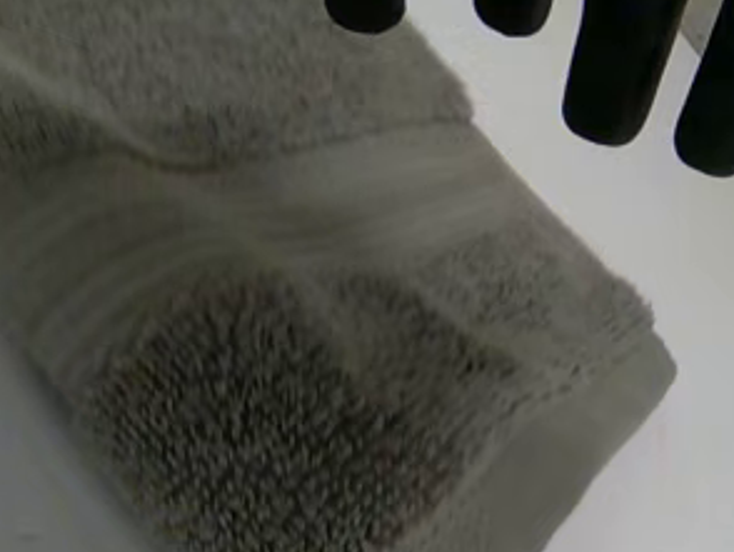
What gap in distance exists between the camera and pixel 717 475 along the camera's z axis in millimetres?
328

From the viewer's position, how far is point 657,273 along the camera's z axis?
396mm

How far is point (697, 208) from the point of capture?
1.526 ft

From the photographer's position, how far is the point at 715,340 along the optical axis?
39.3 cm

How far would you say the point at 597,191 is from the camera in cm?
40.4

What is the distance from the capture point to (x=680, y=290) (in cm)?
39.9

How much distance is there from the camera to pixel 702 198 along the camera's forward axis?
479 mm

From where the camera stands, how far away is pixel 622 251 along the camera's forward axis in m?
0.387

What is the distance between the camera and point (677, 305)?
38.9 centimetres
